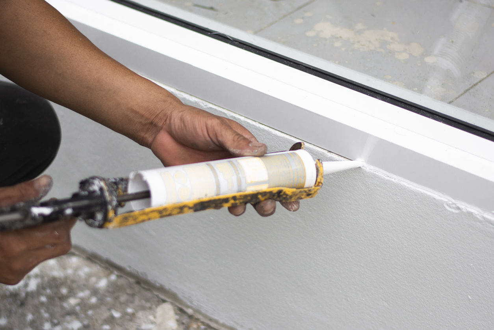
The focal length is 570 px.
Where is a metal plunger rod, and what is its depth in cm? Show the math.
Position in the image: (133, 196)
Edge pixels: (116, 199), (150, 193)
Size in the image = √((150 − 116)² + (199 − 193)²) = 35 px
Real size ≈ 3.5 cm
Depth = focal length × real size ÷ size in the image = 570 × 3.5 ÷ 35 = 57.0 cm
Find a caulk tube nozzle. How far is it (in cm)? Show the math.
Position in the image: (340, 165)
Edge pixels: (322, 169), (363, 162)
Size in the image = √((363 − 322)² + (169 − 162)²) = 42 px
Real size ≈ 5.0 cm
Depth = focal length × real size ÷ size in the image = 570 × 5.0 ÷ 42 = 67.9 cm
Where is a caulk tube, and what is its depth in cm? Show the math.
Position in the image: (223, 178)
Edge pixels: (128, 190), (315, 166)
Size in the image = √((315 − 128)² + (190 − 166)²) = 189 px
Real size ≈ 20.4 cm
Depth = focal length × real size ÷ size in the image = 570 × 20.4 ÷ 189 = 61.5 cm
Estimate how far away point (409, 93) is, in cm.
75.9
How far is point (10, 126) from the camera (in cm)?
80.2
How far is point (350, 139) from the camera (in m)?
0.706
